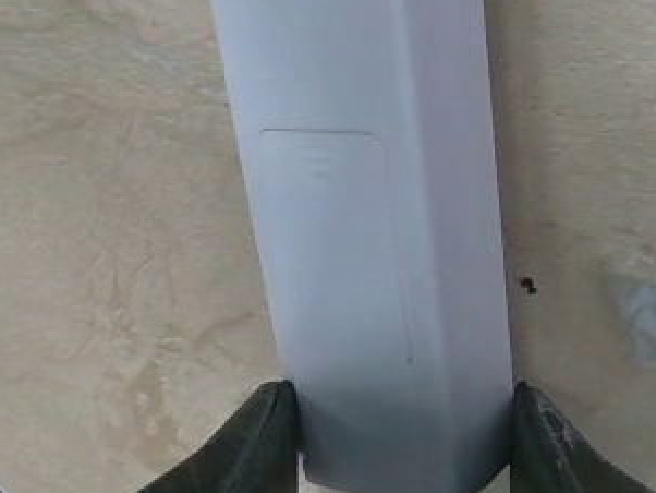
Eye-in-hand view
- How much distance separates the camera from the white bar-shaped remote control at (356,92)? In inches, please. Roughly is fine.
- 5in or so.
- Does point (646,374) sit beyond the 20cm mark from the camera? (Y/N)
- N
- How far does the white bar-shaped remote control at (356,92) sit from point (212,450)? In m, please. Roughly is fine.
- About 0.05m, straight-line.
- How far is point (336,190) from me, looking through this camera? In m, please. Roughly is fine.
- Depth: 0.12m.
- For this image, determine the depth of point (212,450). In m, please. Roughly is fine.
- Depth: 0.11m.
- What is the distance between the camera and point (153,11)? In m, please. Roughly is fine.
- It's about 0.15m away.
